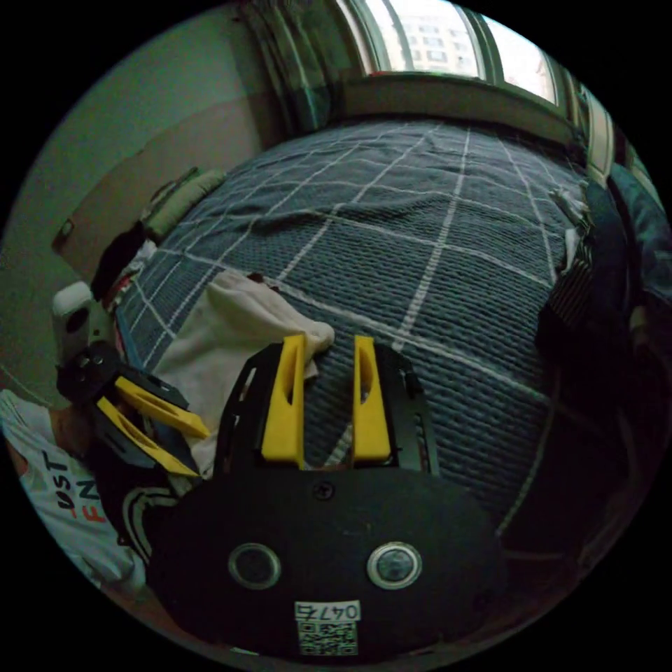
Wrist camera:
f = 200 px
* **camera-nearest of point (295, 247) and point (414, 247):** point (414, 247)
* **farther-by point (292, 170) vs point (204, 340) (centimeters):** 30.3
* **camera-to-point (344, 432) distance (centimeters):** 18.3
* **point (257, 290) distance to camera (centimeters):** 23.7
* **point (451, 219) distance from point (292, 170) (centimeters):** 60.5
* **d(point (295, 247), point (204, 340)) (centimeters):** 21.4
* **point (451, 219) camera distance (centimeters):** 27.6
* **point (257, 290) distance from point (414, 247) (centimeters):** 23.4
